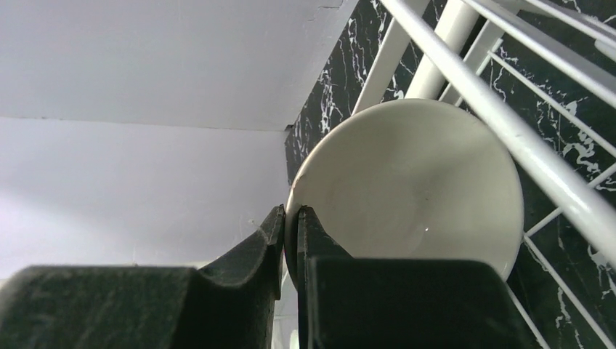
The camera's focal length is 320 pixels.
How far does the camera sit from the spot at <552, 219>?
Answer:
It's about 0.183 m away.
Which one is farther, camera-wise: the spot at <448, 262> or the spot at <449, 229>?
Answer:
I think the spot at <449, 229>.
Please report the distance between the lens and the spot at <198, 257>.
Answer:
0.644 m from the camera.
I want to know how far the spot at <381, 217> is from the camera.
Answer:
About 0.182 m.
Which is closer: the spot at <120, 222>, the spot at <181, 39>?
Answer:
The spot at <181, 39> is nearer.
